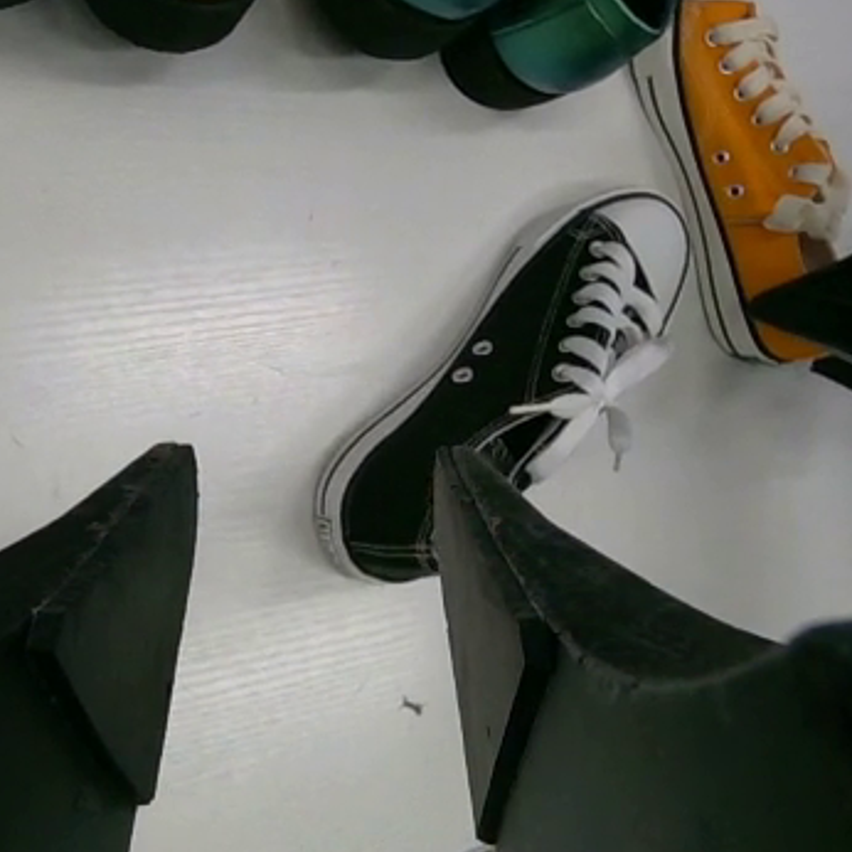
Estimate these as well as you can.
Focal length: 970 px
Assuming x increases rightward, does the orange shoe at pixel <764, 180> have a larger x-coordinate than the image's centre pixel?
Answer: yes
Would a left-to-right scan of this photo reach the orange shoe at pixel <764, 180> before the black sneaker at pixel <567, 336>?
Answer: no
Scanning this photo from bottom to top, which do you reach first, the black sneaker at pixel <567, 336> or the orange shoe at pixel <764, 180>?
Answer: the black sneaker
